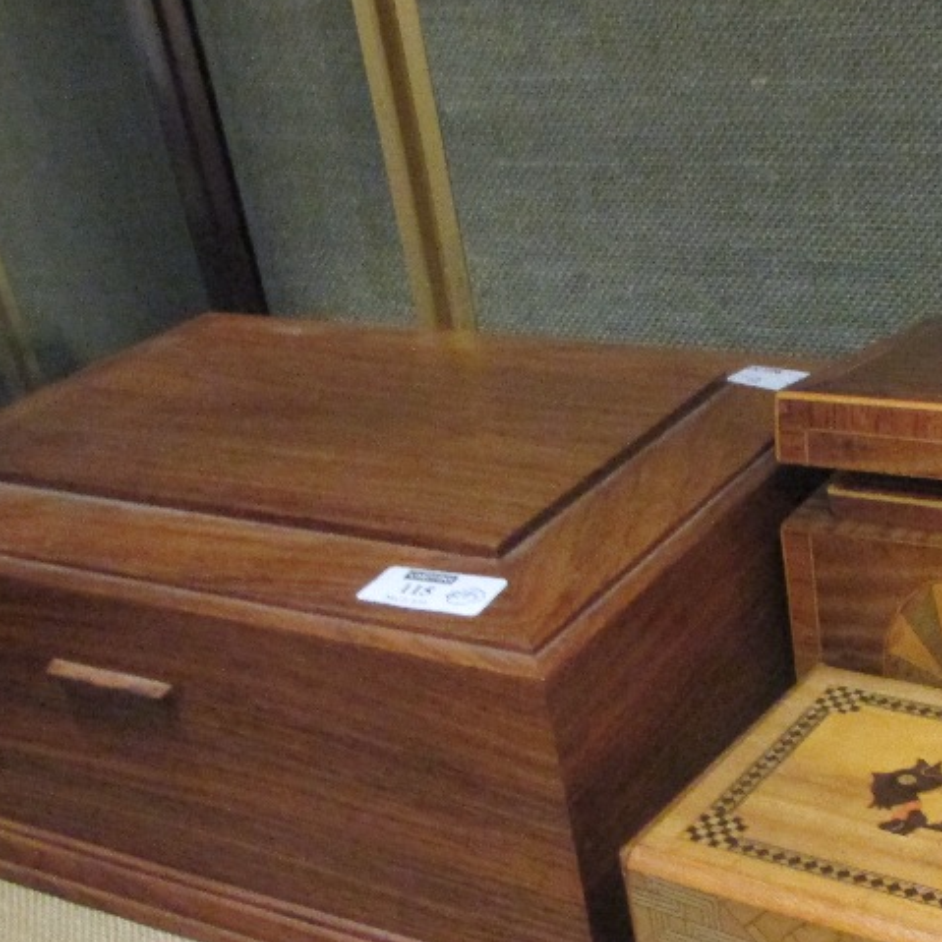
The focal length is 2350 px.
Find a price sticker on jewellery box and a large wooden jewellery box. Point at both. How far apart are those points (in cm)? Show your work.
Price sticker on jewellery box: at (433, 590), depth ≈ 74.4 cm
Large wooden jewellery box: at (317, 647), depth ≈ 74.7 cm
Offset across the image ≈ 4.1 cm
Depth offset = 74.7 - 74.4 = 0.3 cm
Straight-line distance = √(offset across the image² + depth offset²) = √(4.1² + 0.3²) = 4.1 cm
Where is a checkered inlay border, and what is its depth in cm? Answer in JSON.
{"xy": [834, 870], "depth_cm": 69.0}
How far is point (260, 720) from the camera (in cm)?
78.0
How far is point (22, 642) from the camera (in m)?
0.83
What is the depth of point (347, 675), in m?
0.75
